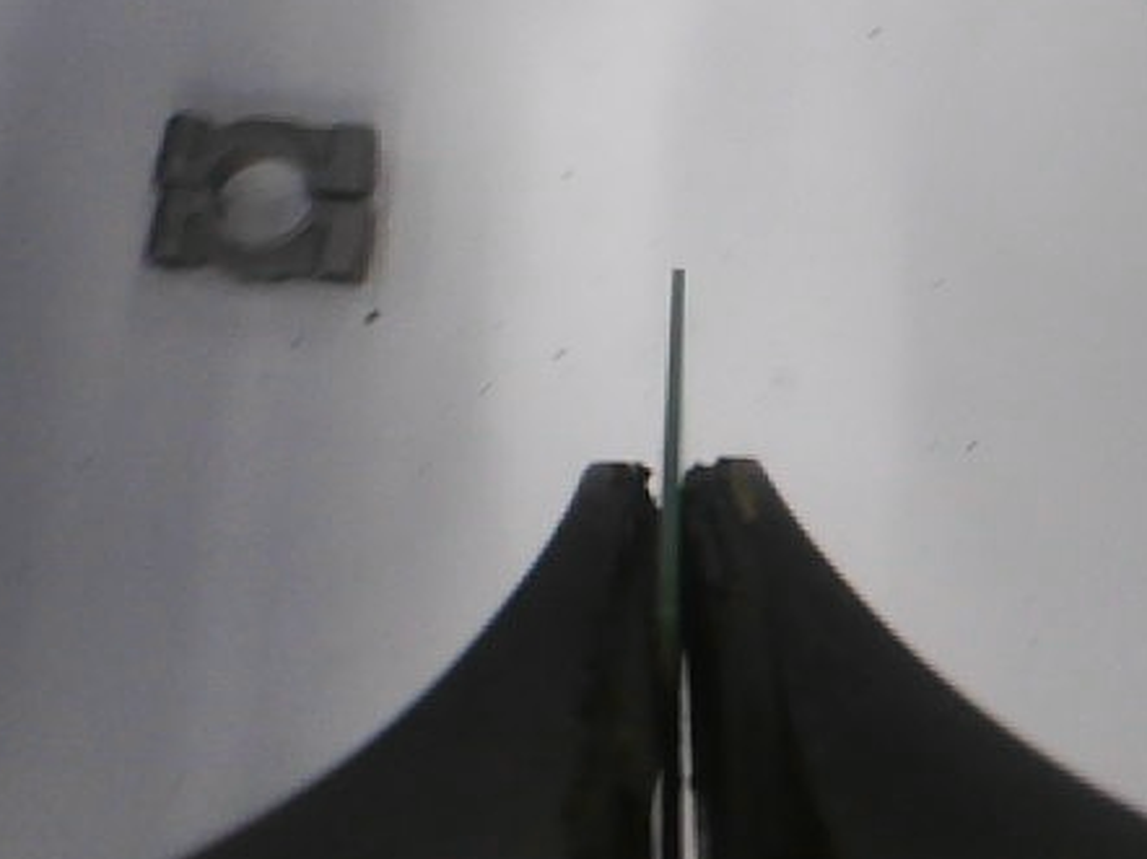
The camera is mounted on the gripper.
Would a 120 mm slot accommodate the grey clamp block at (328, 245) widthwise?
yes
